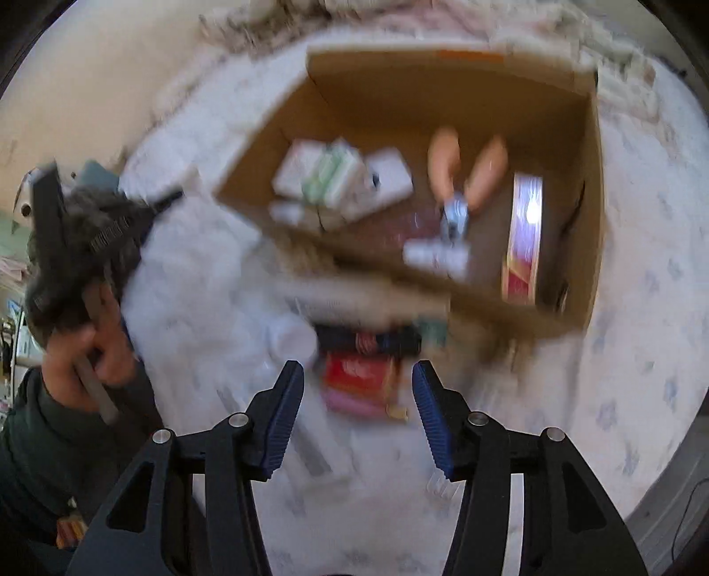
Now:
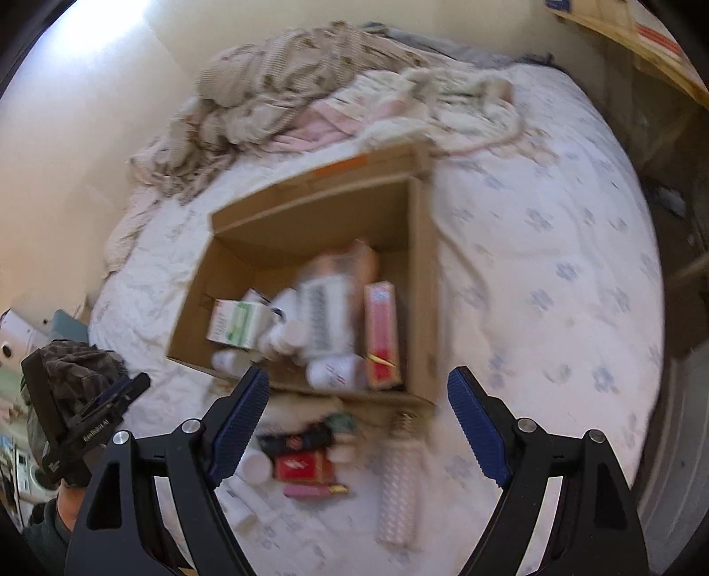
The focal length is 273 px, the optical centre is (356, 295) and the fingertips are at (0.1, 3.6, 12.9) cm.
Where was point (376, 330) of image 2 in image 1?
[516, 233]
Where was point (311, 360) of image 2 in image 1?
[412, 242]
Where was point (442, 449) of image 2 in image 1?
[527, 398]
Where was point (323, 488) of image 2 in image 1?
[379, 408]
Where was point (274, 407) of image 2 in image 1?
[357, 288]
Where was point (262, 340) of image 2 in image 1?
[348, 202]
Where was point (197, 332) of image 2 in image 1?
[260, 175]
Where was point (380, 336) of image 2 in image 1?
[521, 240]
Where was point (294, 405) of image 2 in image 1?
[388, 291]
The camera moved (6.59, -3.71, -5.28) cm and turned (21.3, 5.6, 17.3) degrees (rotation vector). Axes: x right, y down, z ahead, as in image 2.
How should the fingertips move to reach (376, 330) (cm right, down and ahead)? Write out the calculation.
Same point in image 1: (516, 233)
Lens distortion: too large to triangulate
Depth ≈ 22.3 cm
Right of the camera = (x − centre x) × depth / focal length = (376 − 356) × 22.3 / 273 = 1.6 cm
Down from the camera = (y − centre y) × depth / focal length = (330 − 295) × 22.3 / 273 = 2.9 cm
Offset = (right, down, depth) − fingertips = (1.6, 2.9, 22.3) − (0.1, 3.6, 12.9) = (1.5, -0.7, 9.4) cm
Between the fingers? no
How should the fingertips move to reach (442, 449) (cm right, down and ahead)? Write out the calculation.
Same point in image 1: (527, 398)
Lens distortion: too large to triangulate
Depth ≈ 19.8 cm
Right of the camera ≈ 7.3 cm
Down from the camera ≈ 13.1 cm
Offset = (right, down, depth) − fingertips = (7.3, 13.1, 19.8) − (0.1, 3.6, 12.9) = (7.2, 9.5, 6.9) cm
Between the fingers? no
